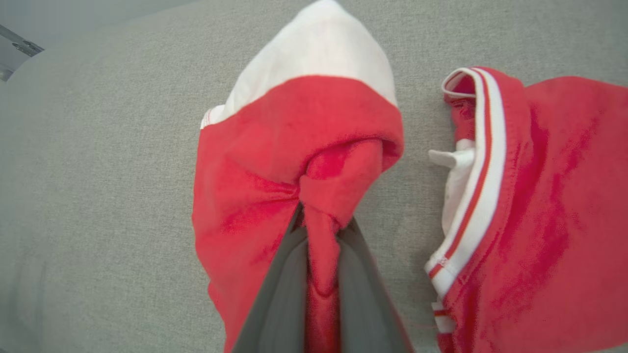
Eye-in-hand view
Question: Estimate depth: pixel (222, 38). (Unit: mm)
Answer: around 269 mm

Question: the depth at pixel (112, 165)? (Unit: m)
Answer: around 0.255 m

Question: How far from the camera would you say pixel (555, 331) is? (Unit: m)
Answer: around 0.116 m

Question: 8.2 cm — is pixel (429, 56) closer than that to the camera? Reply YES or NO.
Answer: NO

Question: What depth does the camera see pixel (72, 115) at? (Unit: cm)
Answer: around 30.5 cm

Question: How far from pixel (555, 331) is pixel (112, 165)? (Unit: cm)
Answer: around 37.8 cm

